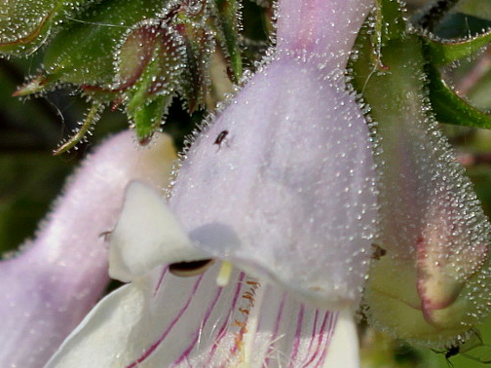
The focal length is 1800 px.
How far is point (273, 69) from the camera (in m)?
0.069
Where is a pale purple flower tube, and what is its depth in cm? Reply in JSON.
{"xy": [238, 275], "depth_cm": 7.3}
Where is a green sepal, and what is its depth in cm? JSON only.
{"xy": [486, 25], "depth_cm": 7.6}
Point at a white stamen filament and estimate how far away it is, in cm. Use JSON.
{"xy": [248, 340], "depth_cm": 7.2}
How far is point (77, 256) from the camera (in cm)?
8.0
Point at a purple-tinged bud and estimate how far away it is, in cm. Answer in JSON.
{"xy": [427, 221], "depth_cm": 6.8}
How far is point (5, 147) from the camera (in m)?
0.100
